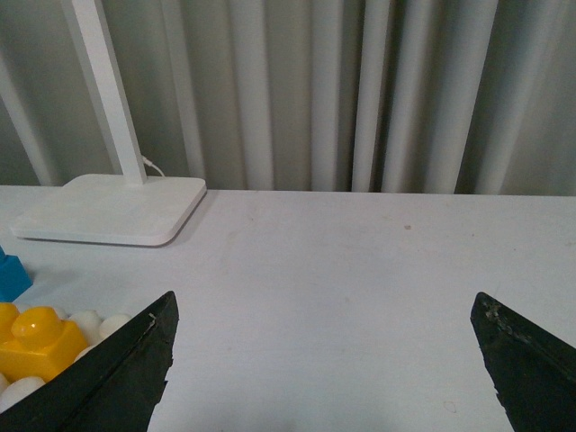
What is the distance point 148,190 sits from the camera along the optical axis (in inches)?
20.58

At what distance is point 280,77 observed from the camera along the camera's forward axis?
514 mm

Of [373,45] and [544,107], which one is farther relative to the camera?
[544,107]

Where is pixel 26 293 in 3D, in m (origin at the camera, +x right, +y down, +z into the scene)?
(-0.266, 0.075, 0.361)

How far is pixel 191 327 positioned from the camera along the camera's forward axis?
0.321 meters

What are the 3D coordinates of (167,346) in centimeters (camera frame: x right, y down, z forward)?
(-3.1, 3.2, 9.1)

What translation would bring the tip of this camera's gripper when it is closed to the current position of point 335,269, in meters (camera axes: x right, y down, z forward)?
(0.043, 0.030, 0.286)

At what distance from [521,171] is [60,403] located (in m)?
0.642

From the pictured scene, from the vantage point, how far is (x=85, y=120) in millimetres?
570

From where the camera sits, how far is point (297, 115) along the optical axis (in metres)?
0.542

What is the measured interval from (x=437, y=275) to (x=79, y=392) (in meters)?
0.369

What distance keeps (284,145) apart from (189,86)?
0.165m

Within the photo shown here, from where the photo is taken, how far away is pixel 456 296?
13.74 inches

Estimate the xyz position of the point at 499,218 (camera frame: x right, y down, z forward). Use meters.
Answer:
(0.278, -0.003, 0.470)

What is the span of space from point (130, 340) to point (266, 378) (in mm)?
223

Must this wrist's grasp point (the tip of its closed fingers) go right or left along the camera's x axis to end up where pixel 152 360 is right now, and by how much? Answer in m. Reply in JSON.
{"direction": "left", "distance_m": 0.040}

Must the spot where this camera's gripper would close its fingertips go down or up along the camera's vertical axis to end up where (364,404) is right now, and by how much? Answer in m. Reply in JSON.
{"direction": "down", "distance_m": 0.111}

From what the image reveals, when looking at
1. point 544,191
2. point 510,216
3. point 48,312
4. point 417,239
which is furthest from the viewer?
point 544,191

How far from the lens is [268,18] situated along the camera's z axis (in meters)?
0.472

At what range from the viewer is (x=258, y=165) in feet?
1.865

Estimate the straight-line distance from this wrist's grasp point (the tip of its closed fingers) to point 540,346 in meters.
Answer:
0.052

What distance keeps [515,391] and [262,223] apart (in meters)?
0.396

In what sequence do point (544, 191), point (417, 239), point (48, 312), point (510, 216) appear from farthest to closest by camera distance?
1. point (544, 191)
2. point (510, 216)
3. point (417, 239)
4. point (48, 312)

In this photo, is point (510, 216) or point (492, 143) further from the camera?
point (492, 143)

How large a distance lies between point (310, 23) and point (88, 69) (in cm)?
32.1

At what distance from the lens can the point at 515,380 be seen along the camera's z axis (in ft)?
0.272
